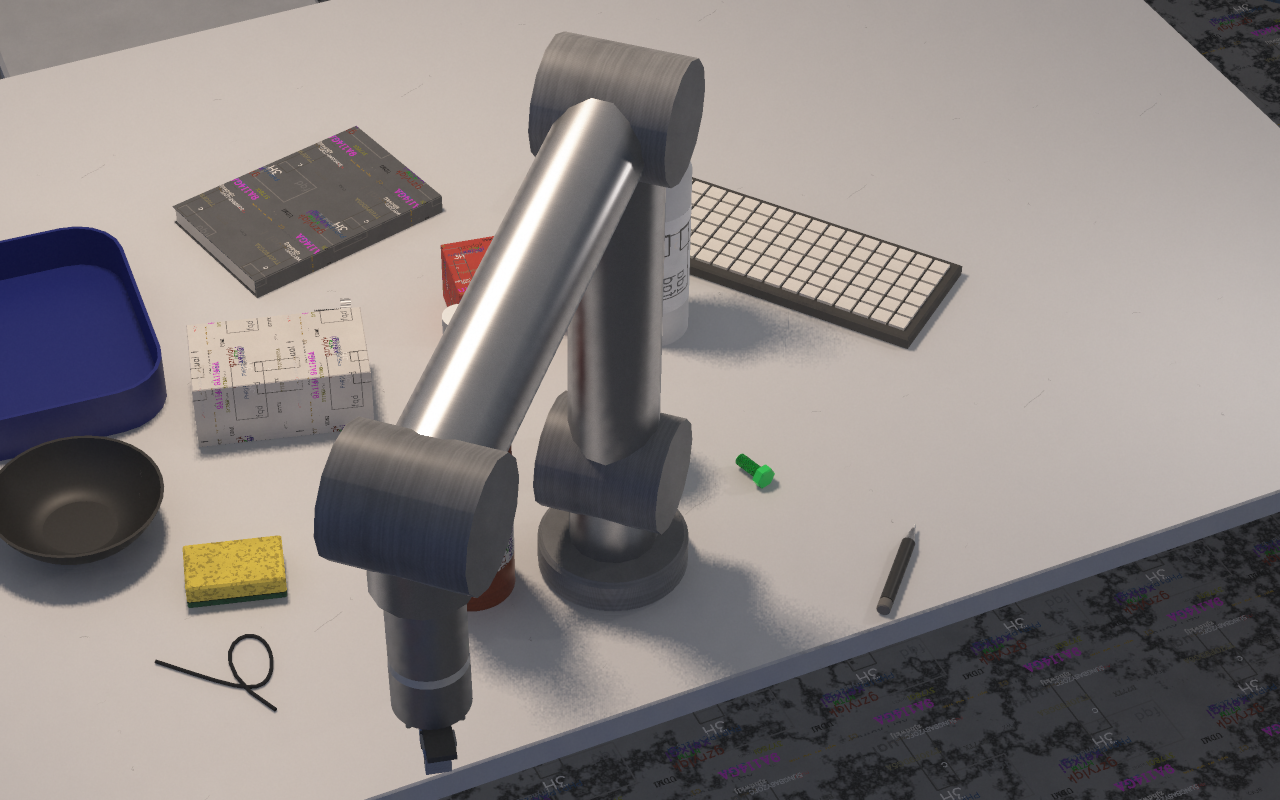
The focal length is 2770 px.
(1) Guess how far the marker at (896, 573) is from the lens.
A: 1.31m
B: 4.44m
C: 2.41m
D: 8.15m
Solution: C
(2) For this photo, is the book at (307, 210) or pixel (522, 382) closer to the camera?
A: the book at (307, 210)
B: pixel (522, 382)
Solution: B
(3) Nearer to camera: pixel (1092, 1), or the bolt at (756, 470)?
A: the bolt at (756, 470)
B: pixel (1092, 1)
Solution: A
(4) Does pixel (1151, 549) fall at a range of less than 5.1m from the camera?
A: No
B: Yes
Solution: B
